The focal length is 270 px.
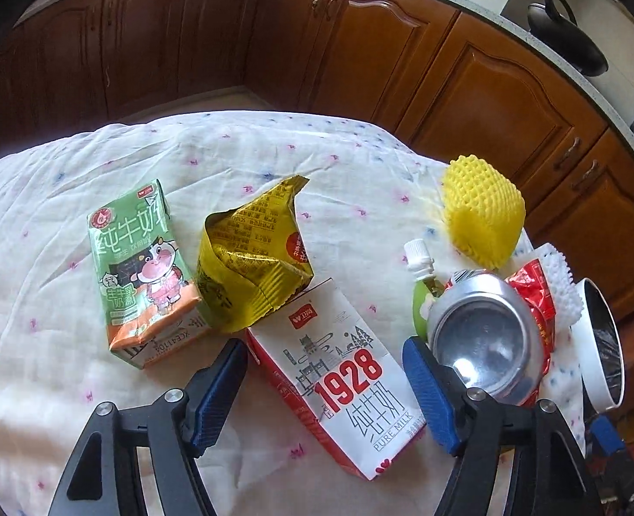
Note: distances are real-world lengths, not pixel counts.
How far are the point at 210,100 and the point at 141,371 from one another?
1.358m

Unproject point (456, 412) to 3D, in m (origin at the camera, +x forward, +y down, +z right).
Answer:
(0.064, 0.047, 0.043)

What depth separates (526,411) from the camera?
0.195 feet

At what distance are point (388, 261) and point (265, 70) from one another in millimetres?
1235

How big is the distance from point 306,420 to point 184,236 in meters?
0.136

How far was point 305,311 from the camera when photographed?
124 millimetres

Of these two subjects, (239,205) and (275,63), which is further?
(275,63)

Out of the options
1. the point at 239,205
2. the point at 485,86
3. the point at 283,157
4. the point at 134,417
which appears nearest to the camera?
the point at 134,417

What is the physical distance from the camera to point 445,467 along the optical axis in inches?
4.78

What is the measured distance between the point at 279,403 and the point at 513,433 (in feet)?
0.361

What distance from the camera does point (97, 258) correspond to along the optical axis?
10.5 centimetres

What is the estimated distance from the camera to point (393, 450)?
0.314 feet

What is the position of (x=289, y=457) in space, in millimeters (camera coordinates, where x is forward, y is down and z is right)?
(111, 102, -15)

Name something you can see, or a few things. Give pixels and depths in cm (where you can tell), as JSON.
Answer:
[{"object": "green pouch", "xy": [421, 278]}, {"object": "white foam net", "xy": [560, 287]}, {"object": "red-and-white milk carton", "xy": [348, 382], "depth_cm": 11.1}, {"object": "crushed can", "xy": [482, 343], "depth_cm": 9.9}, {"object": "torn yellow snack bag", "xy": [252, 265], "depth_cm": 11.1}, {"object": "yellow foam net", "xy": [482, 213]}]

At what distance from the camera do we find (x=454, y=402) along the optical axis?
6.8 centimetres

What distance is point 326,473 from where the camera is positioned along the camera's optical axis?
0.359 ft

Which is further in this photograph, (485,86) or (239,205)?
(485,86)

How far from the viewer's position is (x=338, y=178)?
23.1 centimetres
